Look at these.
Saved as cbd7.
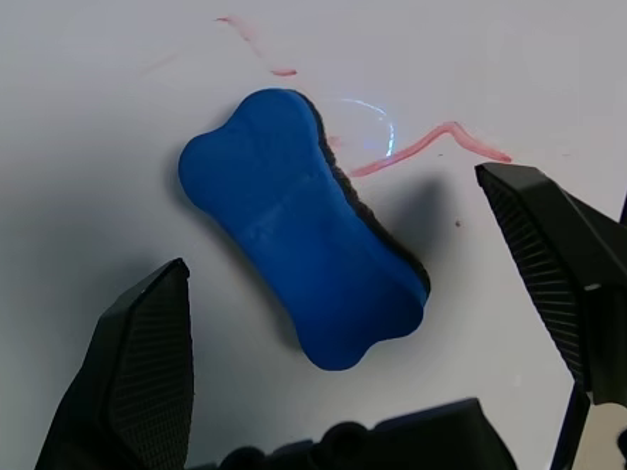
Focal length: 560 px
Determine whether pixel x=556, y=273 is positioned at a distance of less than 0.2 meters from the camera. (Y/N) Y
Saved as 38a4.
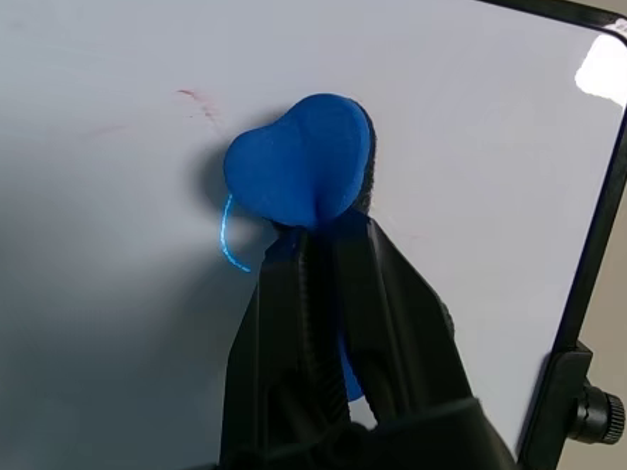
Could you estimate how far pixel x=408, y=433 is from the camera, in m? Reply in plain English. Maybe 0.065 meters.
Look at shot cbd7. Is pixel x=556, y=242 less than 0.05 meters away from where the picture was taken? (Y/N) N
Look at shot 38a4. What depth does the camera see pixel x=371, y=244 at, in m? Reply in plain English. 0.103 meters, roughly.
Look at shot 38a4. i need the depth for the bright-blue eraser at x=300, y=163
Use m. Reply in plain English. Close to 0.127 meters.
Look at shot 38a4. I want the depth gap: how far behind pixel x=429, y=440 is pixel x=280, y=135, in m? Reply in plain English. Roughly 0.066 meters farther from the camera.
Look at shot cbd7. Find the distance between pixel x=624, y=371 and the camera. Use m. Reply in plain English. 0.086 meters, roughly.
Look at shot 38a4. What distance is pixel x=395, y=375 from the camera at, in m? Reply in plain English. Depth: 0.080 meters.
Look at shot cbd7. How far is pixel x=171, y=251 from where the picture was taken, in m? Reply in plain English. Looks like 0.189 meters.
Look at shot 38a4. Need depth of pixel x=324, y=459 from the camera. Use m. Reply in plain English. Its depth is about 0.065 meters.
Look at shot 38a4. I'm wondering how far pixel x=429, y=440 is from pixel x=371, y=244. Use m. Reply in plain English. That's roughly 0.045 meters.
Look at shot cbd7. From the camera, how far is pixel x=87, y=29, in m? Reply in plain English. 0.176 meters or so.
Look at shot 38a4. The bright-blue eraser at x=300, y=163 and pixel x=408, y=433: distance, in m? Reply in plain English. I get 0.075 meters.
